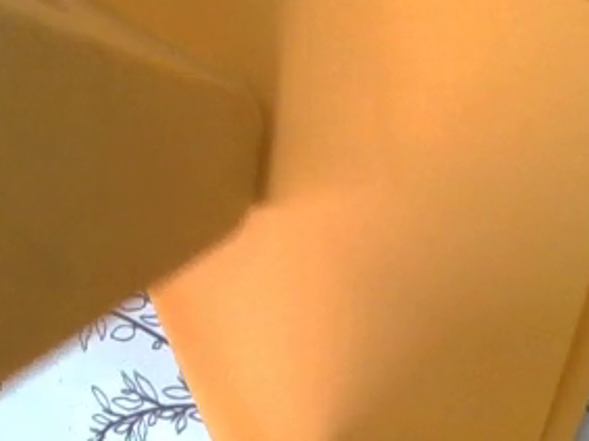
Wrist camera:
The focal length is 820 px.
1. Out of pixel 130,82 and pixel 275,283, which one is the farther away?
Pixel 275,283.
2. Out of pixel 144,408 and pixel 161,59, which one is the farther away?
Pixel 144,408.
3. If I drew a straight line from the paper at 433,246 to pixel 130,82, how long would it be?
3.3 centimetres.
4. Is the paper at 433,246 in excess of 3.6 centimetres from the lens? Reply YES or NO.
YES.
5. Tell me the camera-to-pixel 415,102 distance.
7.8 centimetres.
